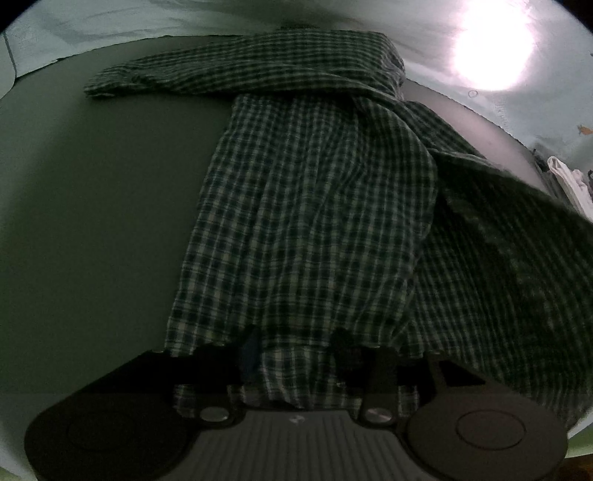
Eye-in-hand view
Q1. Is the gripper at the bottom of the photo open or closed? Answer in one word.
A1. Open

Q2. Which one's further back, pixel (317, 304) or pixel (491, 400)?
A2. Pixel (317, 304).

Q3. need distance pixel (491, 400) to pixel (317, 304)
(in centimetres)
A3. 11.2 centimeters.

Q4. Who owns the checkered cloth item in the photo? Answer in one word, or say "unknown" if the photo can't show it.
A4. Unknown

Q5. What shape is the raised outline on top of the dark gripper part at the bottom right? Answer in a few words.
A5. Round, like an oval

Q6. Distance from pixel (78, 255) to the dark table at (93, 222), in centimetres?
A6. 2.8 centimeters.

